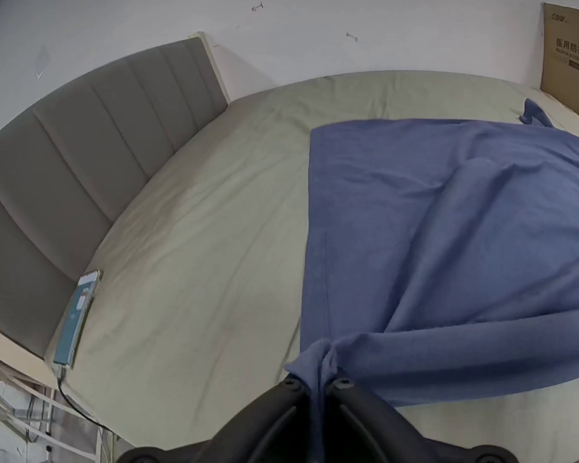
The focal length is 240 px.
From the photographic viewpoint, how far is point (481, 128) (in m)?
0.305

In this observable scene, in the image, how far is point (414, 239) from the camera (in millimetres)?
198

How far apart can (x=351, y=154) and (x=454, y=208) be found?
173mm

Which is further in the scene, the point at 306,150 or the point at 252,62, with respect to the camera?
the point at 252,62

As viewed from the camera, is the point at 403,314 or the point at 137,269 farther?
the point at 137,269

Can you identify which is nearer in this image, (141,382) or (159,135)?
(141,382)

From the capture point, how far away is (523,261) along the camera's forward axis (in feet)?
0.479

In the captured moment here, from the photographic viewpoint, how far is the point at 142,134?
0.546 meters

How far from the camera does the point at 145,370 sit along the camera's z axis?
7.03 inches

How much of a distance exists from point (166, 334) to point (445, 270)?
0.846 ft

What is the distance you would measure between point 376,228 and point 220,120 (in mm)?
737

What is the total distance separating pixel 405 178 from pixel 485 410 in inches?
9.73

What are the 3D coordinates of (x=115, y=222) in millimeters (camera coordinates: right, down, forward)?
(-386, -34, 455)

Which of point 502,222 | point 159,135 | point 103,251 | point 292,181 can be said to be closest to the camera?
point 502,222

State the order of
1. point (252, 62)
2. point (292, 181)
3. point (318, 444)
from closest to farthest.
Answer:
1. point (318, 444)
2. point (292, 181)
3. point (252, 62)

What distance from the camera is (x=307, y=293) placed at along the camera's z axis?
0.628 ft

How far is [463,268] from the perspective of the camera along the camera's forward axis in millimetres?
162

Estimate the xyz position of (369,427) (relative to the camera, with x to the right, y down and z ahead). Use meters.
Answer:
(0.023, 0.058, 0.053)

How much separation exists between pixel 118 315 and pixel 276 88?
1.011 m

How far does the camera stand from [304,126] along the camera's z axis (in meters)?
0.470

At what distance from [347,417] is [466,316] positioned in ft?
0.437

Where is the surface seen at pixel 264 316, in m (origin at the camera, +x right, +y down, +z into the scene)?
(-0.021, 0.069, 0.188)

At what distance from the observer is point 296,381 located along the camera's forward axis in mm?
85
